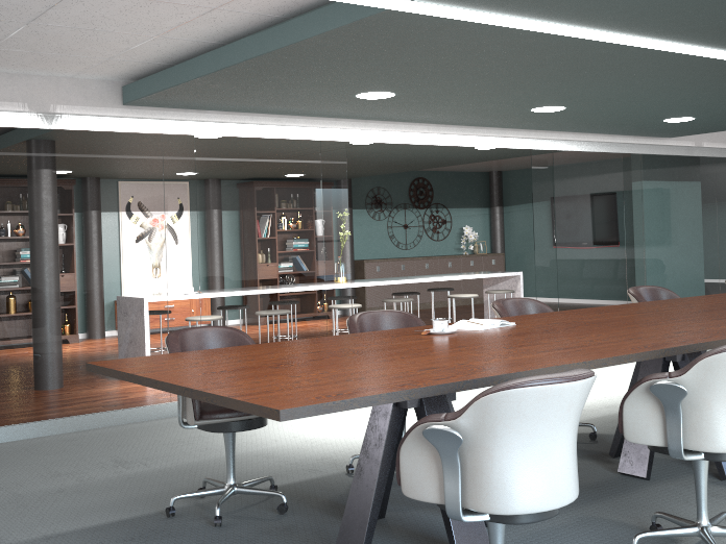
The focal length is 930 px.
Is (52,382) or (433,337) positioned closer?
(433,337)

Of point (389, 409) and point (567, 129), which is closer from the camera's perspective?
point (389, 409)

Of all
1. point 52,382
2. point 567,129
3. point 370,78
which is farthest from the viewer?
point 567,129

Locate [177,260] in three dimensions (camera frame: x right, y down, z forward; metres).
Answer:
(-1.24, -0.08, 6.18)

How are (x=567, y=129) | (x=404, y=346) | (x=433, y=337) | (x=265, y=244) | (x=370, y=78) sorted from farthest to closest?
(x=567, y=129)
(x=265, y=244)
(x=370, y=78)
(x=433, y=337)
(x=404, y=346)

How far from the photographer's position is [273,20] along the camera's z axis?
14.4 ft

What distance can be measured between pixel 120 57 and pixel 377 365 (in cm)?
289

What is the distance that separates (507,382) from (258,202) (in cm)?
438

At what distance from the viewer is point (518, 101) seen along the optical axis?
6285 mm

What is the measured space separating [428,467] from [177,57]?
338cm

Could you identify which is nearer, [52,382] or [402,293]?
[52,382]

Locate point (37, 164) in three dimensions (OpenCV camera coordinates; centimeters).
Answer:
(-199, -66, 561)

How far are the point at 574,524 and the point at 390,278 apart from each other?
6.37 meters

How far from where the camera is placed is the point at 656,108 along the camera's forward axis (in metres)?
6.93

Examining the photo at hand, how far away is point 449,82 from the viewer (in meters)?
5.41

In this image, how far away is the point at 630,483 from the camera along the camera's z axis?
13.7 ft

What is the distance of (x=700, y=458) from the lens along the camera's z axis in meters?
3.08

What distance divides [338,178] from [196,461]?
278 centimetres

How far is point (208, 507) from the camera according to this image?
4017mm

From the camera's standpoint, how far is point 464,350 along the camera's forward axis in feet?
11.2

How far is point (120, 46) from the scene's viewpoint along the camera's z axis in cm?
482

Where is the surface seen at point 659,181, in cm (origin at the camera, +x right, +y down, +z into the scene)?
(298, -91, 930)

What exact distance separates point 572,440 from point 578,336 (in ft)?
4.24
